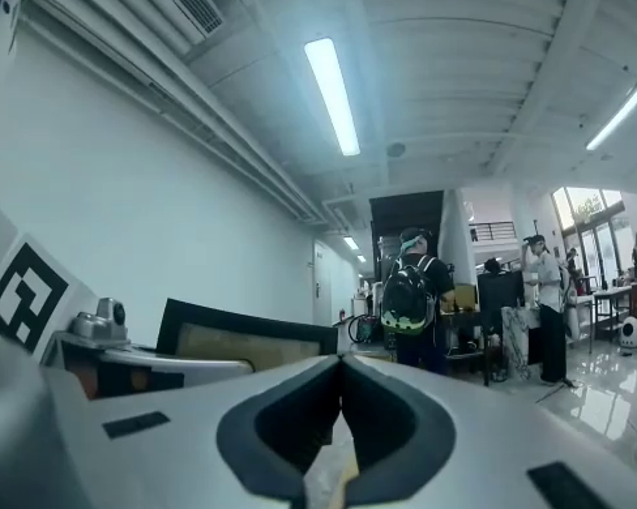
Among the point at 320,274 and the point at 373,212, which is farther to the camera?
the point at 320,274

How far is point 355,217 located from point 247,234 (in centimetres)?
227.9

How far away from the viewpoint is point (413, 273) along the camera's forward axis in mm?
1167

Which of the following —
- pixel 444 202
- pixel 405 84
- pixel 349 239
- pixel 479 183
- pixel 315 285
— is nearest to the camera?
pixel 405 84

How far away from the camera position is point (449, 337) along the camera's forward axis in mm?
2119

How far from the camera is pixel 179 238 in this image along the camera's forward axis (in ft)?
4.844

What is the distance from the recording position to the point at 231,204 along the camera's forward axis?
2075mm

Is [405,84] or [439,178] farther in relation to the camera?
[439,178]

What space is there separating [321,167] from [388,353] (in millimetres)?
2692

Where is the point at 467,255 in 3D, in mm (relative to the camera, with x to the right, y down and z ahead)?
(2061, -4, 2274)

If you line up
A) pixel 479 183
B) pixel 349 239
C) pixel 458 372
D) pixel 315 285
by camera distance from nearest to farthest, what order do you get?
pixel 458 372 → pixel 479 183 → pixel 315 285 → pixel 349 239

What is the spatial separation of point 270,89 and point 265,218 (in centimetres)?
157.2

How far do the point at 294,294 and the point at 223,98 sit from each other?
8.937ft

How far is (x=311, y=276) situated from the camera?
151.87 inches

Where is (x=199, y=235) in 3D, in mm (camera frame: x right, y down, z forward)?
(-1083, -174, 1666)

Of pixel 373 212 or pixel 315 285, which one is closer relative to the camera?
pixel 373 212

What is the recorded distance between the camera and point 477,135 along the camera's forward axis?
4.895 ft

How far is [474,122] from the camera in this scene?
154.1 cm

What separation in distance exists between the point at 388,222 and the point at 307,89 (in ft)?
8.441

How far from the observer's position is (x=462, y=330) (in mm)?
2187

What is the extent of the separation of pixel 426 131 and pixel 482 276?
2.073 metres

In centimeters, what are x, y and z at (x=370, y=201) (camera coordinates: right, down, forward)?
(84.6, -88.8, 314.0)

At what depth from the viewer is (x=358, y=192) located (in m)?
2.793
